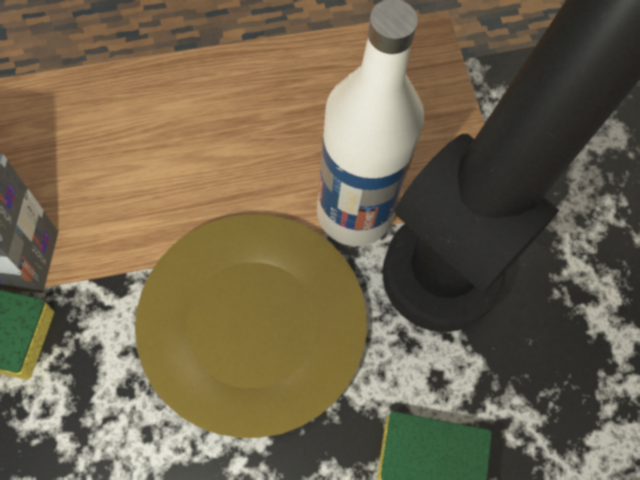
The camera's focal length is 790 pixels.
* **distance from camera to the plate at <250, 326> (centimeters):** 72.5
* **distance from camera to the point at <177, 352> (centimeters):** 70.8
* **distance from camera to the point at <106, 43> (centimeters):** 162.1
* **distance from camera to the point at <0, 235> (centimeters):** 62.0
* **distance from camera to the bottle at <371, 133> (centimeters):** 57.5
